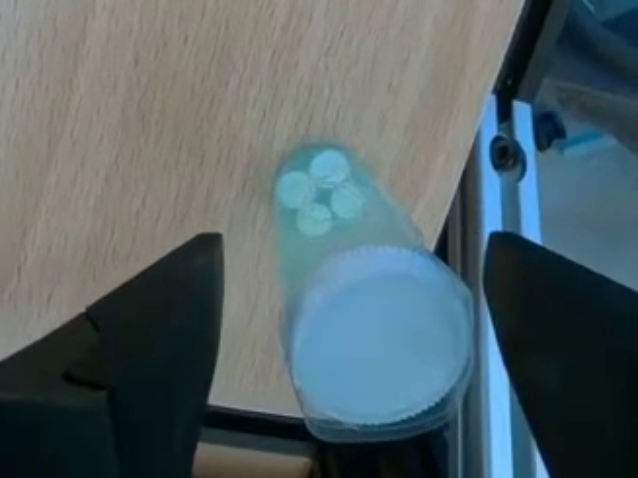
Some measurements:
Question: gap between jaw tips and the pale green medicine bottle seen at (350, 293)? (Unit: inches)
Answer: approximately 0.7 in

